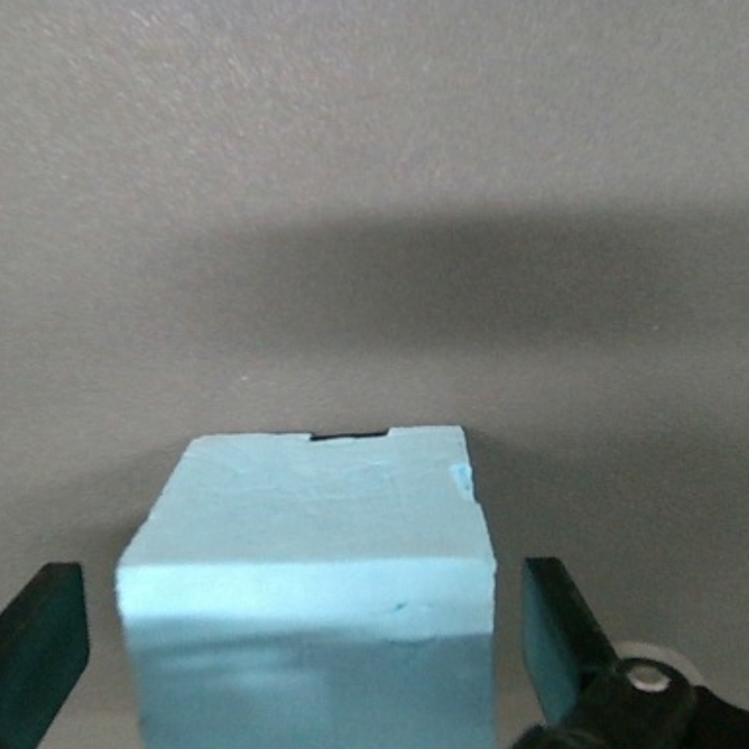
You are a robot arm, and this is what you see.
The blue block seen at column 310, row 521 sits 5 centimeters from the gripper's fingertips.
